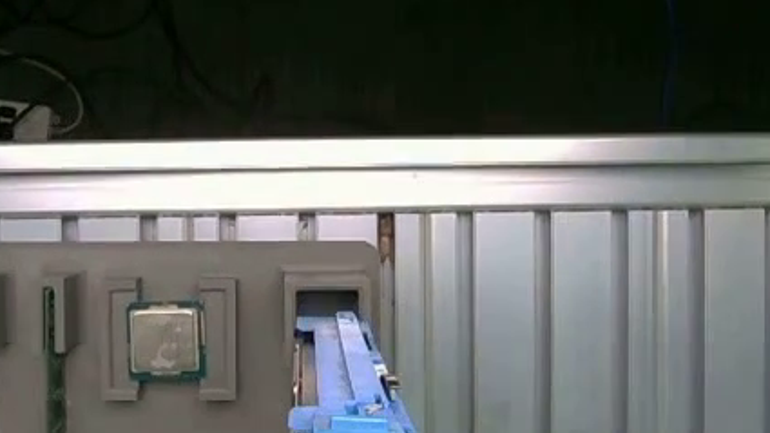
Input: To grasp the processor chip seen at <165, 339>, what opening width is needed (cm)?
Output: 3.7 centimeters
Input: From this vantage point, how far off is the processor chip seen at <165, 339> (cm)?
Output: 34.2 centimeters
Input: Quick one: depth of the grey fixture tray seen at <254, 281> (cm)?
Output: 35.5 centimeters
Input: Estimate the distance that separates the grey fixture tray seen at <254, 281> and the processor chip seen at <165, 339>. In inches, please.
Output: 2.0 inches
